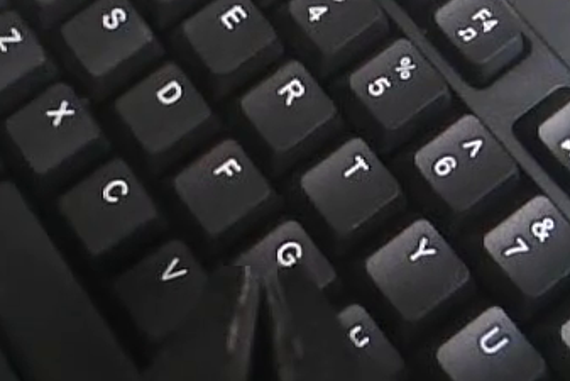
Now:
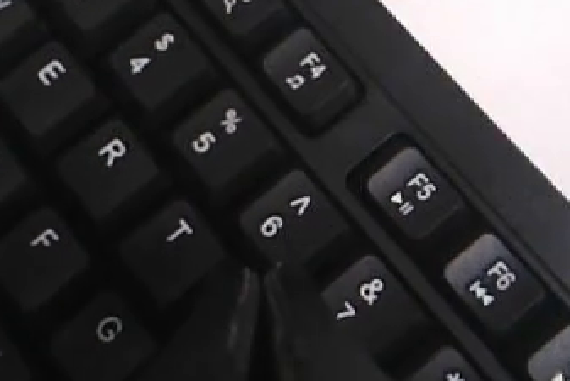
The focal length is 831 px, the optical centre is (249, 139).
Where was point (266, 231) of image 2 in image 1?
[440, 170]
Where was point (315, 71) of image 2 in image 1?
[486, 25]
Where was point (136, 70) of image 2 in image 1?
[314, 18]
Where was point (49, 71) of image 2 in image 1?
[232, 16]
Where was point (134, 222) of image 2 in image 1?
[311, 158]
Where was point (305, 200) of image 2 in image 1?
[477, 143]
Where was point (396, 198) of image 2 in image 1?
[566, 145]
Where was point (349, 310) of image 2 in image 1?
[521, 246]
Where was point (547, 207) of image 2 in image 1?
out of view
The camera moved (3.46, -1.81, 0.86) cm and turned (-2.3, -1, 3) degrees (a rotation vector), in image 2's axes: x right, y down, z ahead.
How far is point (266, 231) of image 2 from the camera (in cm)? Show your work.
Same point in image 1: (440, 170)
Lens distortion: small
Corrected for the turn = (440, 170) rotated by (2.3, 1, -3) degrees = (456, 126)
Disparity in x = 456 − 266 = 190 px
Pixels from centre = 456 − 249 = 207 px
Depth = (focal length × move right − pixels from centre × move ahead) / disparity = (831 × 3.46 − 207 × 0.86) / 190 = (2875.26 − 178.02) / 190 = 2697.24 / 190 = 14.2 cm
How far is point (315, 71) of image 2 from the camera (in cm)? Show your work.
Same point in image 1: (486, 25)
Lens distortion: small
Corrected for the turn = (486, 25) rotated by (2.3, 1, -3) degrees = (496, -23)
Disparity in x = 496 − 315 = 181 px
Pixels from centre = 496 − 249 = 247 px
Depth = (focal length × move right − pixels from centre × move ahead) / disparity = (831 × 3.46 − 247 × 0.86) / 181 = (2875.26 − 212.42) / 181 = 2662.84 / 181 = 14.7 cm
